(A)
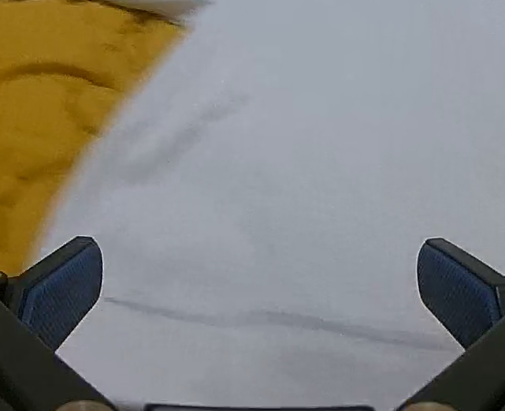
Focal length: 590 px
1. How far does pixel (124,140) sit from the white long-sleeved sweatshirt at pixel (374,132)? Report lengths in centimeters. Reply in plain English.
Taking depth into account, the white long-sleeved sweatshirt at pixel (374,132) and pixel (124,140) are 15.4 cm apart.
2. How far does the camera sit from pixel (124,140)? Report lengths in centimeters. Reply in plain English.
In camera coordinates, pixel (124,140) has a depth of 33.5 cm.
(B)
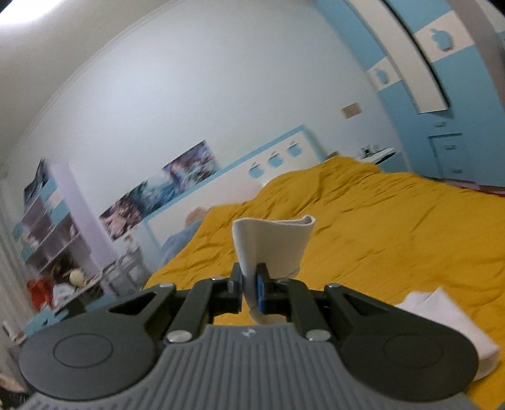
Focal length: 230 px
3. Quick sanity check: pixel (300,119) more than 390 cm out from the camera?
no
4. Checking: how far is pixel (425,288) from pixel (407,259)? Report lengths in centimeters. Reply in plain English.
Straight-line distance, pixel (425,288) to pixel (407,259): 10.0 cm.
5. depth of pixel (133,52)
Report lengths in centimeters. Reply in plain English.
Pixel (133,52) is at a depth of 156.3 cm.
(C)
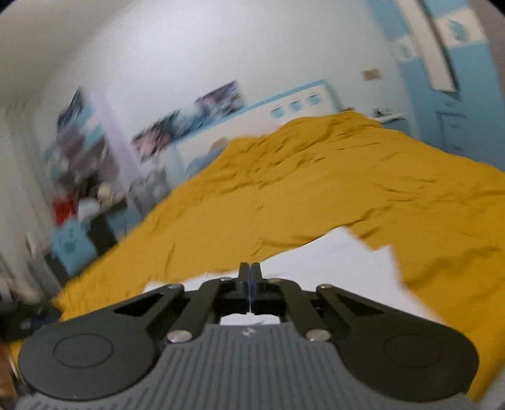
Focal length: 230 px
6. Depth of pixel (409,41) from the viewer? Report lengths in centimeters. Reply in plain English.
From where the picture was taken, pixel (409,41) is about 104.0 cm away.
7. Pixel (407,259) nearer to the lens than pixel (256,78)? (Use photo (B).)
yes
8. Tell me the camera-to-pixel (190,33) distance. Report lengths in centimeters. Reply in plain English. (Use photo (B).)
Pixel (190,33) lies at roughly 152.2 cm from the camera.
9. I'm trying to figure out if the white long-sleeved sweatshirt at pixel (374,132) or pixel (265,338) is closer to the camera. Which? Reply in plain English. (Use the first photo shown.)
Between the white long-sleeved sweatshirt at pixel (374,132) and pixel (265,338), the lens is nearest to pixel (265,338).
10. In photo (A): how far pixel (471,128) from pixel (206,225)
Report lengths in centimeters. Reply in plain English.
The distance from pixel (471,128) to pixel (206,225) is 19.7 cm.
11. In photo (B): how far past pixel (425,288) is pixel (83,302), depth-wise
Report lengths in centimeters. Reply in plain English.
Relative to pixel (425,288), pixel (83,302) is further back by 125.5 cm.
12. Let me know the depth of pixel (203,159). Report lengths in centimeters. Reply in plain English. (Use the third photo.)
In camera coordinates, pixel (203,159) has a depth of 173.4 cm.
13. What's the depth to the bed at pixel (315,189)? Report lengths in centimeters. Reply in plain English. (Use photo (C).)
The bed at pixel (315,189) has a depth from the camera of 71.7 cm.
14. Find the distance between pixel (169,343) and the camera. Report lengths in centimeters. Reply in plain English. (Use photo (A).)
The distance from the camera to pixel (169,343) is 25.3 cm.
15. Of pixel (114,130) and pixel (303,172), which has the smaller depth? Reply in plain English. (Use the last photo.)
Comparing pixel (114,130) and pixel (303,172), the smaller distance from the camera belongs to pixel (303,172).
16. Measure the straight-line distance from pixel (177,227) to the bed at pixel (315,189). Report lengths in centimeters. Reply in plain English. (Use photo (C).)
The vector from pixel (177,227) to the bed at pixel (315,189) has a length of 62.1 cm.
